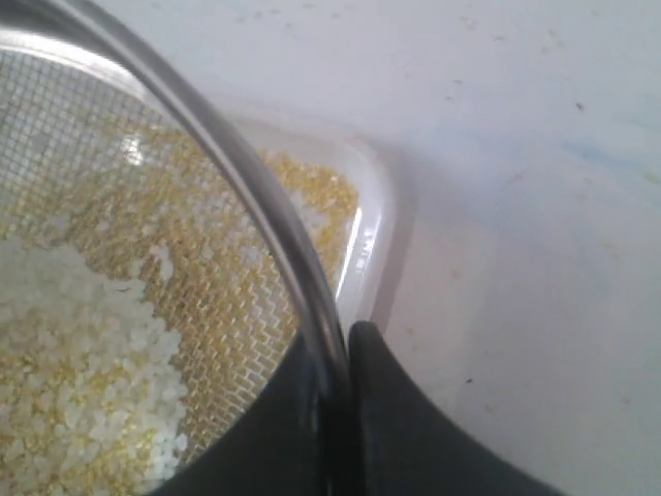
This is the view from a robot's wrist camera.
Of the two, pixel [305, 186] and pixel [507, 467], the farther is pixel [305, 186].
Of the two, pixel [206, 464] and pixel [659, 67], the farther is pixel [659, 67].
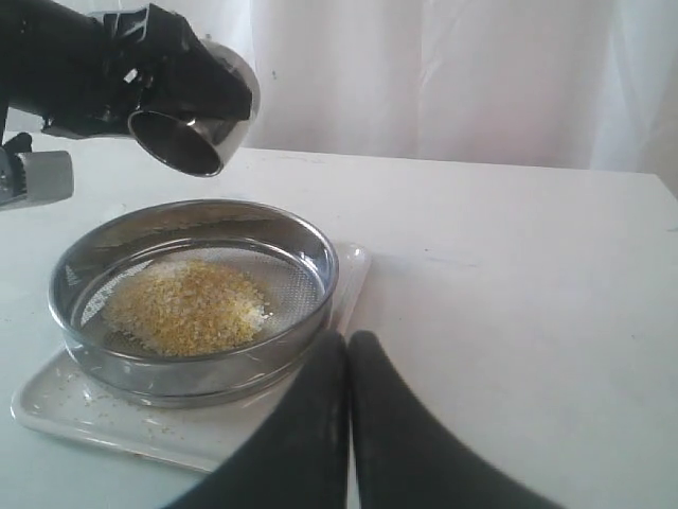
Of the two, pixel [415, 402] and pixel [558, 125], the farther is pixel [558, 125].
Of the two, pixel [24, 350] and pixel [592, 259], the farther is pixel [592, 259].
